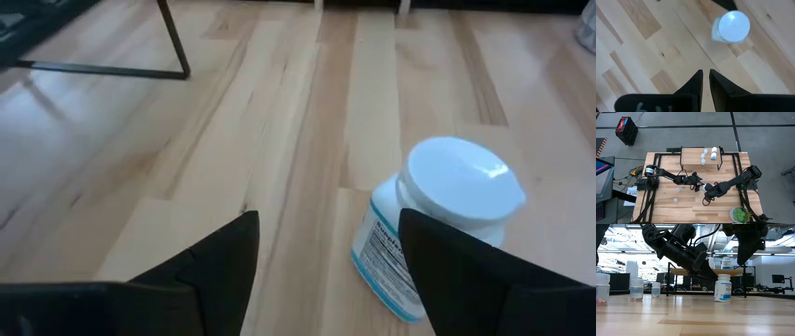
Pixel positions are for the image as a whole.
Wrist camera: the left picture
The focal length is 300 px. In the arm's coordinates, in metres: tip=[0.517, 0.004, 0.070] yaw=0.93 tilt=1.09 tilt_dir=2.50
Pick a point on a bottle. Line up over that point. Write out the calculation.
Bottle: at (460, 178)
Spot straight below the gripper: (322, 295)
Offset right in the picture ≈ 0.045 m
Offset up in the picture ≈ 0.007 m
Picture right, in the arm's axes = (cos(yaw), sin(yaw)) = (cos(0.93), sin(0.93)) = (0.598, 0.802)
Picture up, in the arm's axes = (-sin(yaw), cos(yaw)) = (-0.802, 0.598)
Move = offset right · picture right + offset up · picture up = 0.045 · (0.598, 0.802) + 0.007 · (-0.802, 0.598) = (0.021, 0.040) m
Target = tip + move = (0.517, 0.004) + (0.021, 0.040) = (0.538, 0.044) m
Distance to move = √(0.021² + 0.040²) = 0.045 m
Lined up before the move (within 0.02 m)? 0.045 ≥ 0.02, so no
